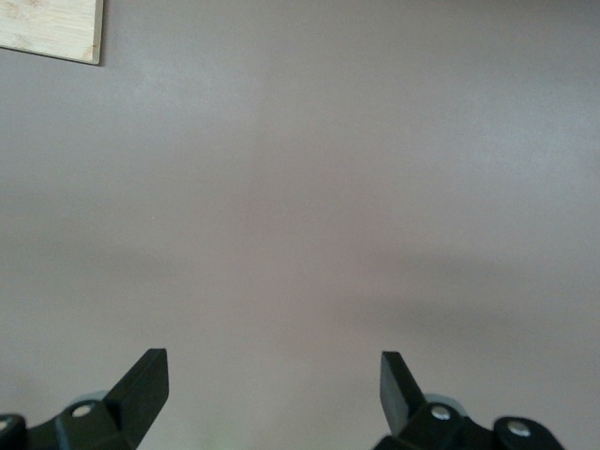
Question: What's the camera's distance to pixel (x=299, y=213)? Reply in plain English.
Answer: Somewhere near 21.2 in.

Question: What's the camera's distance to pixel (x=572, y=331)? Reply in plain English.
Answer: Somewhere near 22.1 in.

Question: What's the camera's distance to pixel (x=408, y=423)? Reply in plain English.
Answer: Somewhere near 4.1 in.

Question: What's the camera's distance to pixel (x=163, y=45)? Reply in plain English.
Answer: Somewhere near 19.6 in.

